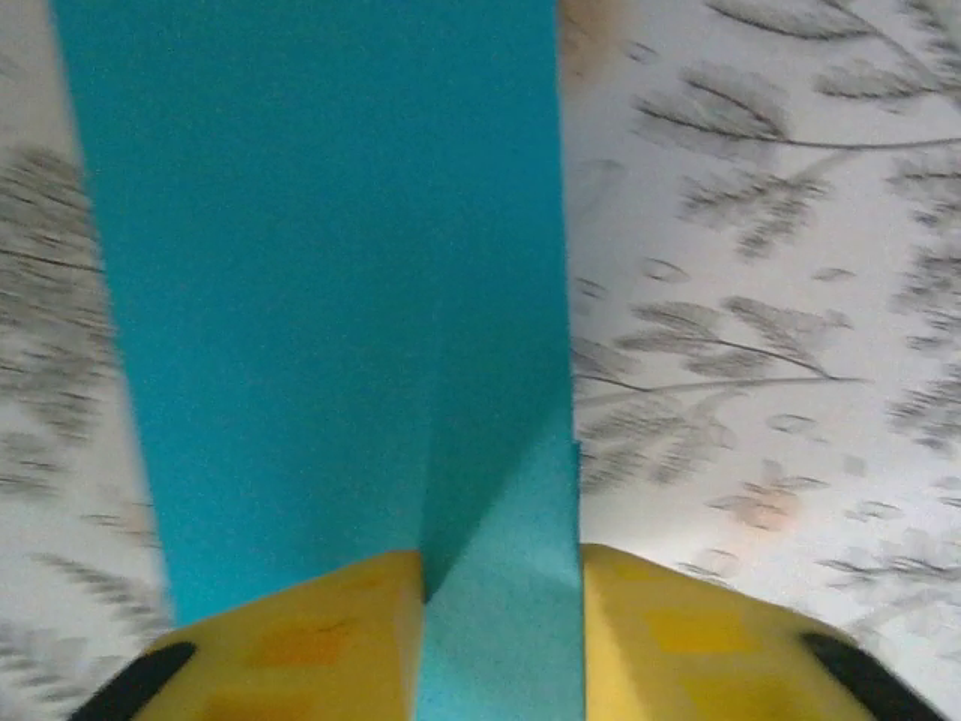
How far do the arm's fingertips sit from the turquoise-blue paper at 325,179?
Straight-line range from the fingertips to the turquoise-blue paper at 325,179: 7.5 cm.
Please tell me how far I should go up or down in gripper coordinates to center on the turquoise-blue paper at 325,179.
The TCP, moving up or down in gripper coordinates to center on the turquoise-blue paper at 325,179, needs to go 5.5 cm up.
